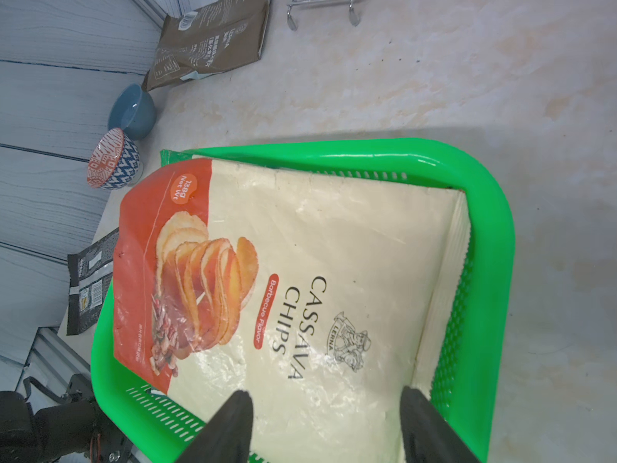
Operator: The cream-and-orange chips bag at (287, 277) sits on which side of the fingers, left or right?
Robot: Left.
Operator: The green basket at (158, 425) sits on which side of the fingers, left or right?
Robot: Left.
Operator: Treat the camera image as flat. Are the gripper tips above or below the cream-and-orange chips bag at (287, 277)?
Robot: Below.
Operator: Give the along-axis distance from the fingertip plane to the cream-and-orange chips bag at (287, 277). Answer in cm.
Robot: About 9.2 cm.
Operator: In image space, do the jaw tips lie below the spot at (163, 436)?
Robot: No.
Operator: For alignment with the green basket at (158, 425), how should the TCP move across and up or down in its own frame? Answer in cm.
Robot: 14.8 cm to the left, 14.3 cm down.
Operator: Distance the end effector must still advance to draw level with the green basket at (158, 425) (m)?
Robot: About 0.074 m.
